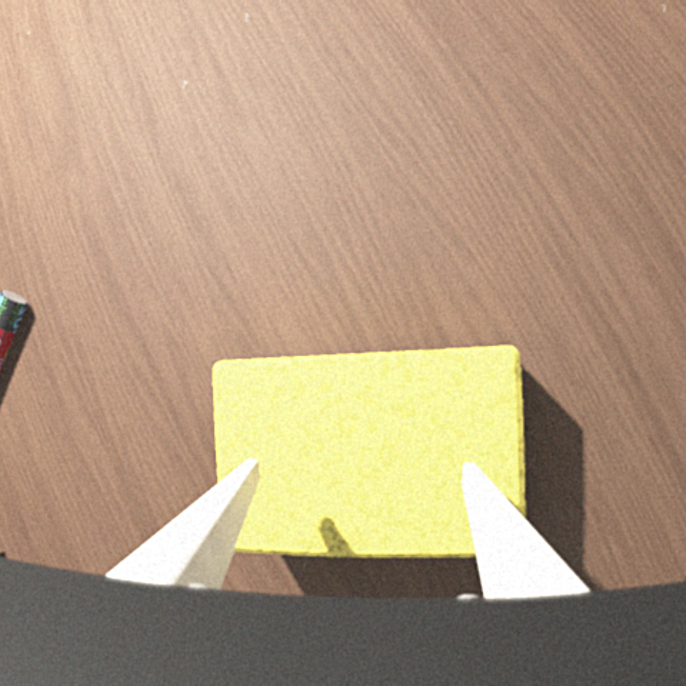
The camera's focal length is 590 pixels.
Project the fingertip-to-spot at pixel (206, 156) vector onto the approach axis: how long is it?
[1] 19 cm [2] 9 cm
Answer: [2]
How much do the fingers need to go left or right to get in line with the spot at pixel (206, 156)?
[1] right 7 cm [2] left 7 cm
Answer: [2]
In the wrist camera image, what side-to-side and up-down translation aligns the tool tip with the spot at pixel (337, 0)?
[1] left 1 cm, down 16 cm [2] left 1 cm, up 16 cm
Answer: [2]
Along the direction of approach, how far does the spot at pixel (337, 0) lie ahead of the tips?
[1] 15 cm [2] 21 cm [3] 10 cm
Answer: [3]
